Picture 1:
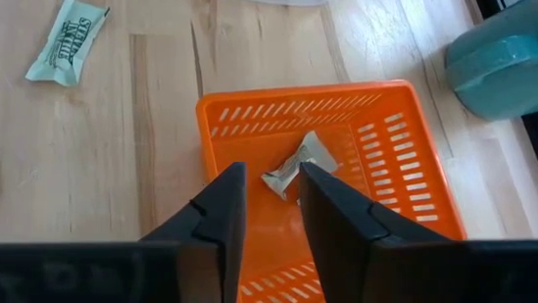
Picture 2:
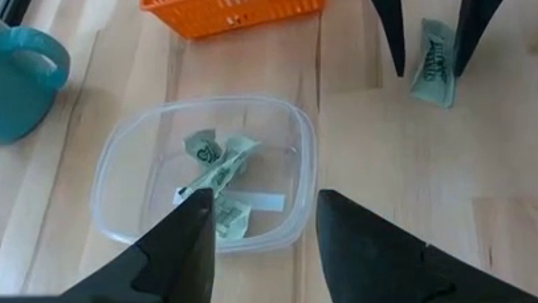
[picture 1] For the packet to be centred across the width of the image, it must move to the right.
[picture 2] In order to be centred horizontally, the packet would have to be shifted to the left.
